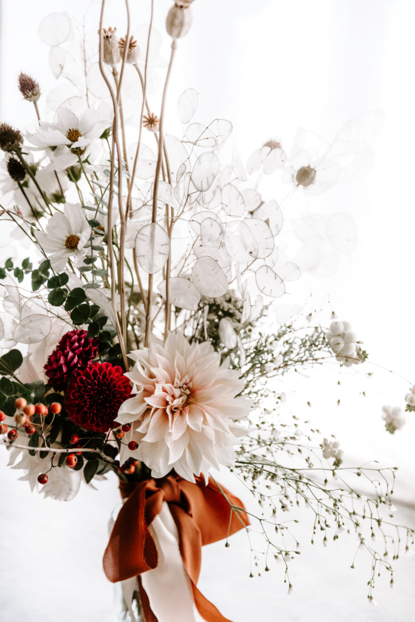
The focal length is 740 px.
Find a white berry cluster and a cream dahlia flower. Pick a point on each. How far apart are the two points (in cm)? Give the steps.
White berry cluster: pixel (344, 343), depth: about 70.8 cm
Cream dahlia flower: pixel (182, 409), depth: about 65.0 cm
Offset in the image plane: about 16.3 cm
Depth offset = 70.8 - 65.0 = 5.8 cm
Distance = sqrt(offset in the image plane^2 + depth offset^2) = sqrt(16.3^2 + 5.8^2) = 17.3 cm
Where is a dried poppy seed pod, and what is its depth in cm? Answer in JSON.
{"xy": [110, 47], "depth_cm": 61.1}
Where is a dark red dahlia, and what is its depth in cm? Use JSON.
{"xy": [96, 395], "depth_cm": 63.5}
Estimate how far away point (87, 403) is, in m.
0.632
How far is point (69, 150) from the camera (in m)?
0.673
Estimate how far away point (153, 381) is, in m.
0.638
